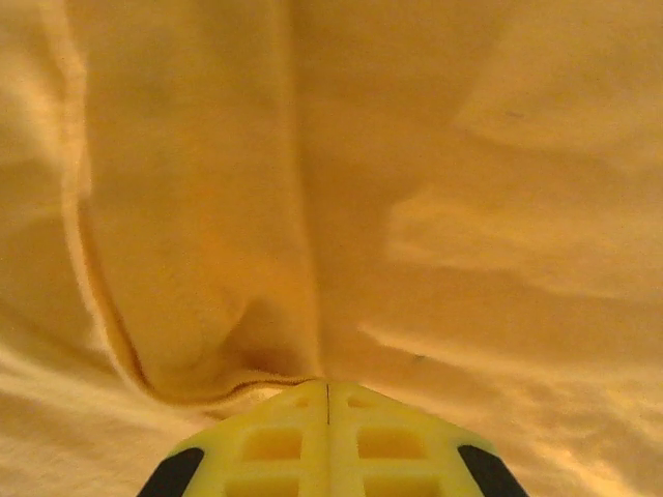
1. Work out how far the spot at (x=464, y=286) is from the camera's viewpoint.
About 126 mm from the camera.
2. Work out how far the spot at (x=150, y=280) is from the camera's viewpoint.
About 109 mm from the camera.
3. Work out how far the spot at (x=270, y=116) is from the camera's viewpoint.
About 97 mm from the camera.
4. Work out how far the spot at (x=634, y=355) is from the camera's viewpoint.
About 153 mm from the camera.
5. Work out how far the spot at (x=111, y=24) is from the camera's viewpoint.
About 83 mm from the camera.
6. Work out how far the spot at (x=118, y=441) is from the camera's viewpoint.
About 134 mm from the camera.
